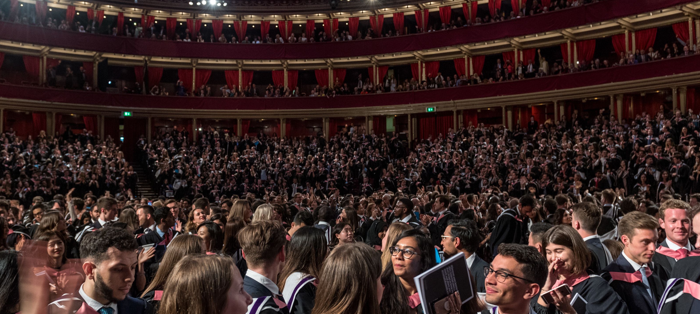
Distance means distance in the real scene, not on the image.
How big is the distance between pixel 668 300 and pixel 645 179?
1398 centimetres

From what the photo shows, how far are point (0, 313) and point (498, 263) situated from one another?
2.82m

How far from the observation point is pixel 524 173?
65.7 ft

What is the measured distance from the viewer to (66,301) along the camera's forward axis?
214 centimetres

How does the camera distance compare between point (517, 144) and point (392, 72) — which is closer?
point (517, 144)

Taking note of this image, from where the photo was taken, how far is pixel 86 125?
31.0m

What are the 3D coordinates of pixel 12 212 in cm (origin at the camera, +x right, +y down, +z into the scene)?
(-568, 94, 934)

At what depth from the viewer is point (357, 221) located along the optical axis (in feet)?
29.2

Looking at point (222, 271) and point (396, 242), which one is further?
point (396, 242)

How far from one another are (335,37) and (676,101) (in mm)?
18035

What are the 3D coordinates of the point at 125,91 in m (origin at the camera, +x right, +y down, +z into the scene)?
(-12.91, -3.74, 32.03)

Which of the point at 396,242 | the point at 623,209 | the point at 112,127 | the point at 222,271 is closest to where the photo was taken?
the point at 222,271

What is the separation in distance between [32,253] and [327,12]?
33.2 meters

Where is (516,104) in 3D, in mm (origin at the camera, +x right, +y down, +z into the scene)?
(8243, -2623, 28715)

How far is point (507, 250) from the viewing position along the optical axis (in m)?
3.24

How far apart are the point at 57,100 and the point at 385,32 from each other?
18.9 meters

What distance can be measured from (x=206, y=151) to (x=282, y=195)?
1009cm

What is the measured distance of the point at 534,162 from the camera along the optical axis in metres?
20.2

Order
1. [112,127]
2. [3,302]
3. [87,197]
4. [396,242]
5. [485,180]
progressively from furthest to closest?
[112,127], [485,180], [87,197], [396,242], [3,302]

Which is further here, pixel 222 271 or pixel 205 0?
pixel 205 0

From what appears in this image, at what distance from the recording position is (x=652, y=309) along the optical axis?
4079 millimetres

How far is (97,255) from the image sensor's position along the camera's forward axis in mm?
3241

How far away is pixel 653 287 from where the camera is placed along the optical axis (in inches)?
182
